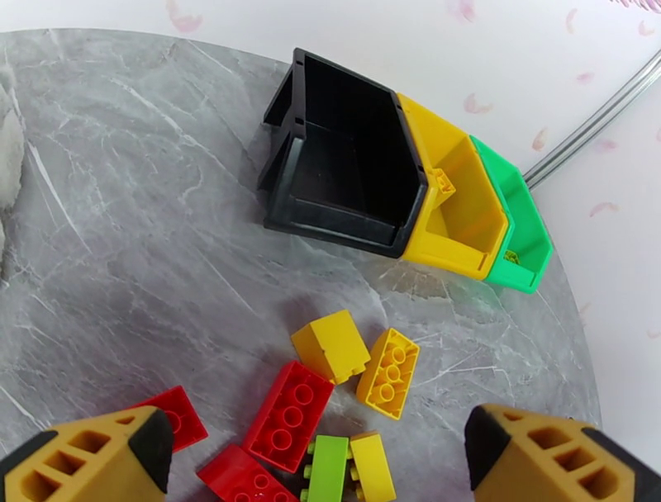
Prompt: Imagine someone sliding the yellow bin seen at (459, 229) over to the red lego seen at (278, 436). Right or left, in the image?
Response: left

Prompt: hey, quick one: if someone slid the green lego seen at (326, 471) over to the yellow bin seen at (459, 229), would it be getting closer to the camera or farther from it?
Response: farther

Prompt: Camera directions only: what left/right, up/down and forward/back move takes the black bin seen at (343, 178) to the red lego seen at (278, 436)?
Response: left 4.7 centimetres, down 18.4 centimetres and back 15.7 centimetres

Prompt: Compared with the green lego seen at (326, 471), is the yellow bin seen at (459, 229) on the right or the left in the picture?
Response: right

Prompt: To get the yellow bin seen at (459, 229) to the green lego seen at (326, 471), which way does it have to go in the frame: down or up?
Response: down

